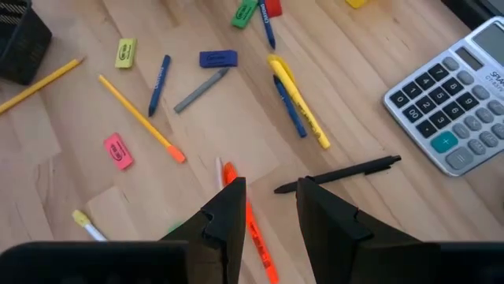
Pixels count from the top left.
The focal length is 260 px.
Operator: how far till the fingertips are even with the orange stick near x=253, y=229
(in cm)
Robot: 13.4 centimeters
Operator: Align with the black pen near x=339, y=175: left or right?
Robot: right
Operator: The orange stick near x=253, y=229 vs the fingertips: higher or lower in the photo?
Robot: lower
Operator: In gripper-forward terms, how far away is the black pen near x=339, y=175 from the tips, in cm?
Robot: 16.0 centimeters
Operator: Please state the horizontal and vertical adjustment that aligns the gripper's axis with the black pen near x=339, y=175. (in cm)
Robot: right by 8.9 centimeters, down by 7.7 centimeters
